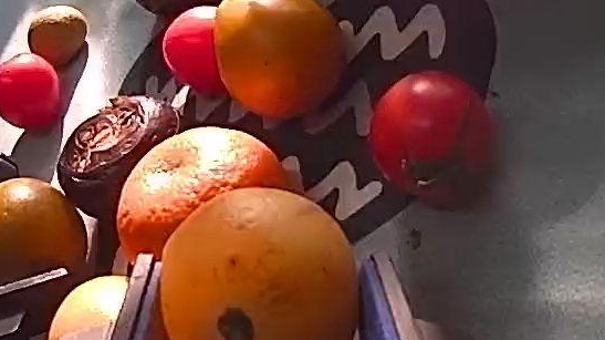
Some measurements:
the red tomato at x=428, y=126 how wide 3 centimetres
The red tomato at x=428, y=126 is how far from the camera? 15 centimetres
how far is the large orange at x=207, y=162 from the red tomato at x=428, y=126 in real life 5 centimetres
